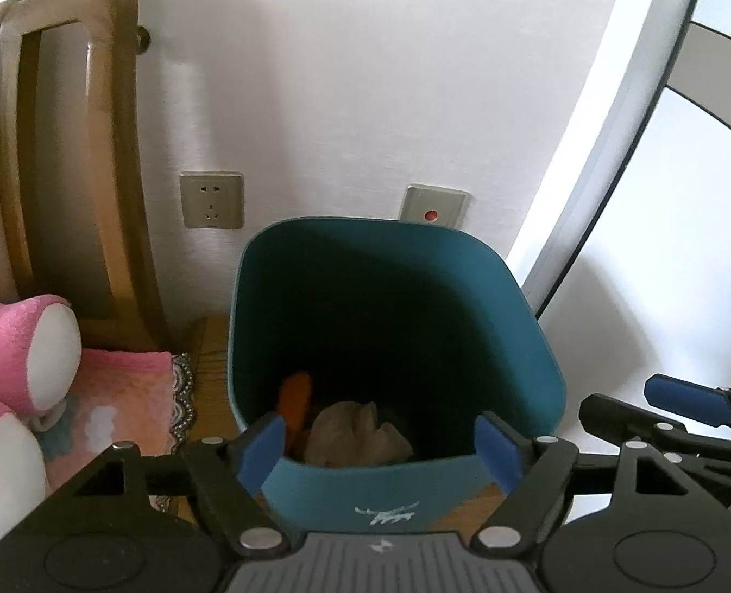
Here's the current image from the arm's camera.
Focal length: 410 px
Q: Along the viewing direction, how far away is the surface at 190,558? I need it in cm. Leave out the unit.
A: 5.0
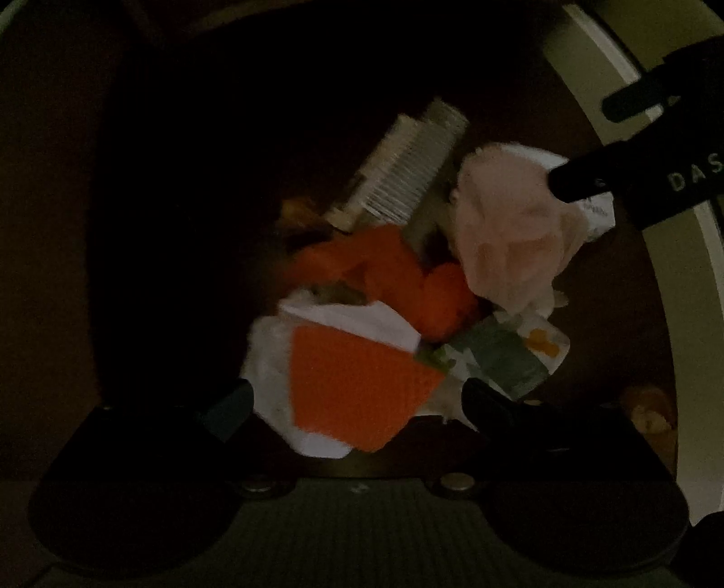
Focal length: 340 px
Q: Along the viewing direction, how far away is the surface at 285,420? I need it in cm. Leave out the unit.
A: 24.7
